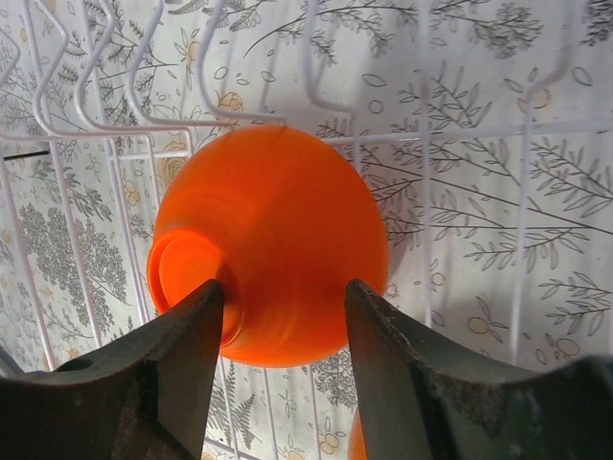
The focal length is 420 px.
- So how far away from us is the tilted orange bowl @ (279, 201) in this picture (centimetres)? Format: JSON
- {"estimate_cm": 14.5}
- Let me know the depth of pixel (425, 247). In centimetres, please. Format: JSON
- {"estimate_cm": 19.1}
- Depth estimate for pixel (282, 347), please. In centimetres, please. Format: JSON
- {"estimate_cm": 15.4}
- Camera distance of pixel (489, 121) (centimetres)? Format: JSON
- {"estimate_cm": 16.5}
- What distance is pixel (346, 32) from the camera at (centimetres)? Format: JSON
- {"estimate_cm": 18.4}
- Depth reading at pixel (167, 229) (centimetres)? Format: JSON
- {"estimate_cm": 15.4}
